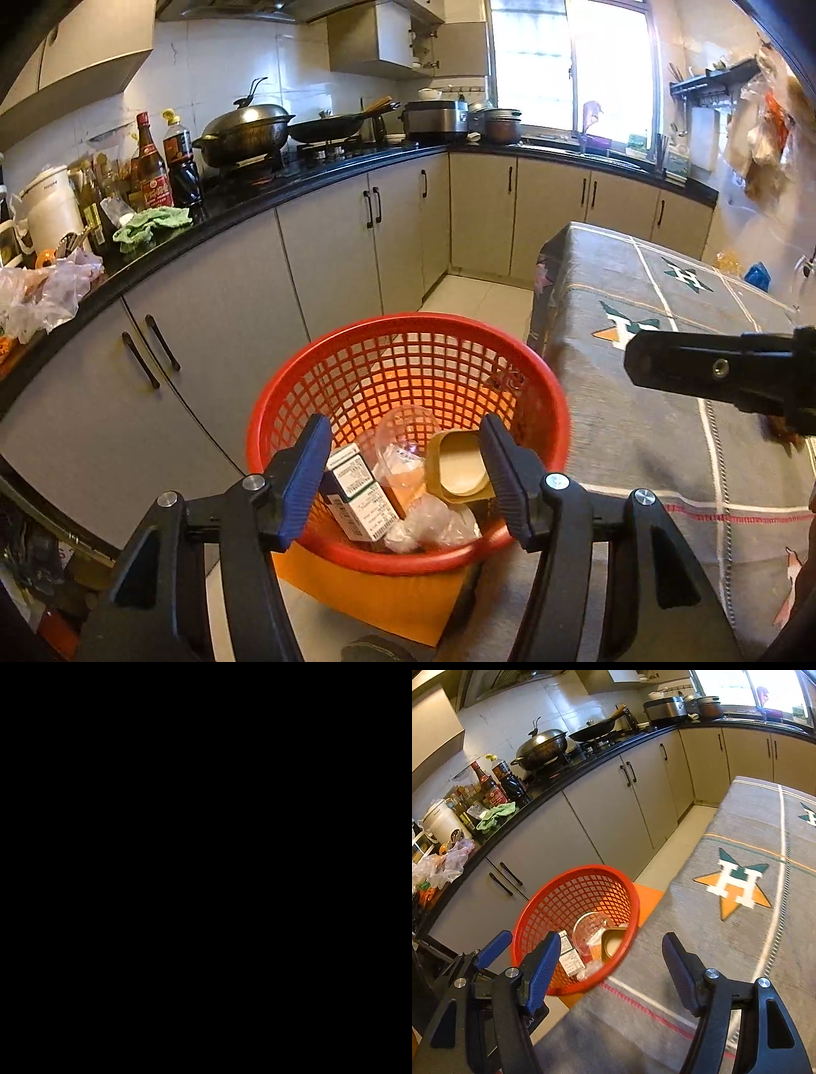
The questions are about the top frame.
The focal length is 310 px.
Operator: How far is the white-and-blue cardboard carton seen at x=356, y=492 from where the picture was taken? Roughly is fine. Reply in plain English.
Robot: Its depth is about 21 centimeters.
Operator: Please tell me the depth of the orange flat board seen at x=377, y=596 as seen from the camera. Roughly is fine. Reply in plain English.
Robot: Looks like 23 centimeters.
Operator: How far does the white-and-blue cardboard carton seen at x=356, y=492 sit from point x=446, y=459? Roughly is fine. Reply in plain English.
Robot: Estimated: 8 centimeters.
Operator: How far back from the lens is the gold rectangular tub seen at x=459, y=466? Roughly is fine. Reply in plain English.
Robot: Approximately 26 centimeters.
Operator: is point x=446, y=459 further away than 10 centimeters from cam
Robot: Yes
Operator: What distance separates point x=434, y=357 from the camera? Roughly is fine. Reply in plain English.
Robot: Somewhere near 28 centimeters.
